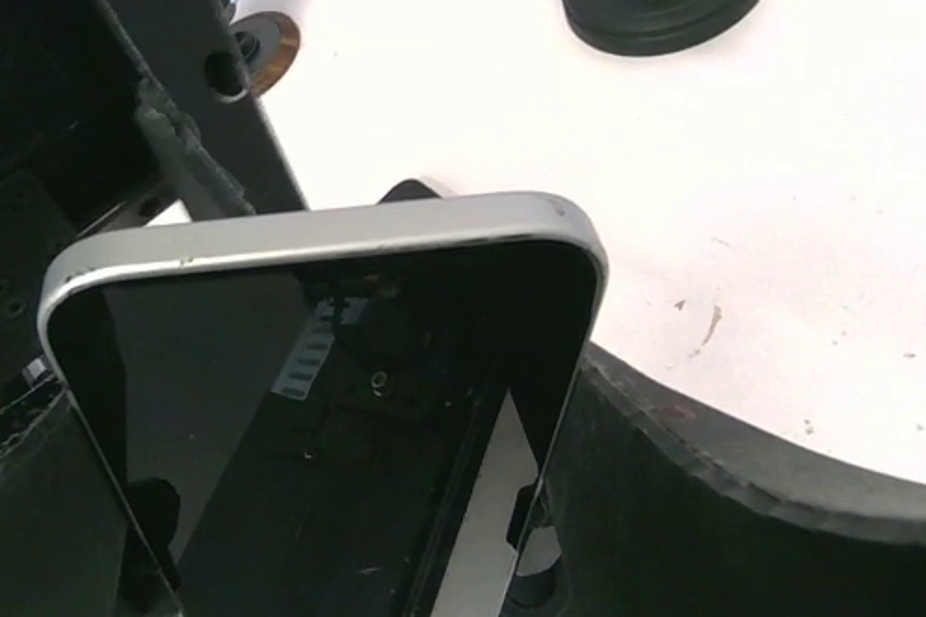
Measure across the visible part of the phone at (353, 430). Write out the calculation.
Actual size ~ 5.6 cm
Edge pixels: (105, 456), (562, 409)
Apparent size = sqrt((562 - 105)**2 + (456 - 409)**2) = 459 px
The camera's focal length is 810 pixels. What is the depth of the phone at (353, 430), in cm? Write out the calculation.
Depth = focal length * actual size / apparent size = 810 * 5.6 / 459 = 9.9 cm
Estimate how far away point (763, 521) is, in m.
0.066
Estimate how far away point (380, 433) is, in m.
0.114
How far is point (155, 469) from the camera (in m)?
0.114
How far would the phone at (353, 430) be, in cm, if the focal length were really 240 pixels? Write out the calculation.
Depth = focal length * actual size / apparent size = 240 * 5.6 / 459 = 2.9 cm
